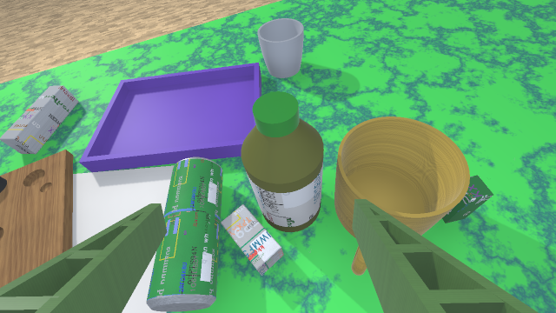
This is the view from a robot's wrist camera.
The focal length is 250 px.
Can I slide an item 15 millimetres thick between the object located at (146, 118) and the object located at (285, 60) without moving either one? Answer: Nope
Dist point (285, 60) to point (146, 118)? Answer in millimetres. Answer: Approximately 222 millimetres
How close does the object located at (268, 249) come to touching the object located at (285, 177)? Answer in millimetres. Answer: Approximately 9 millimetres
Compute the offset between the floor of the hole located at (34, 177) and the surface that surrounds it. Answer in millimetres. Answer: Approximately 7 millimetres
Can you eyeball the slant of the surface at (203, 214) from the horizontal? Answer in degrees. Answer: Approximately 44°
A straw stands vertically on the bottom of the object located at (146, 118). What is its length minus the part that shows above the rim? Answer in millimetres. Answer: Approximately 16 millimetres
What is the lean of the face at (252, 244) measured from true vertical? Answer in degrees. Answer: Approximately 90°
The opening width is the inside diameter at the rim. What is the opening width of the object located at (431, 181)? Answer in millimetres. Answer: Approximately 90 millimetres
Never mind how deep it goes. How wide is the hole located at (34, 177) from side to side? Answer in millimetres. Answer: Approximately 26 millimetres
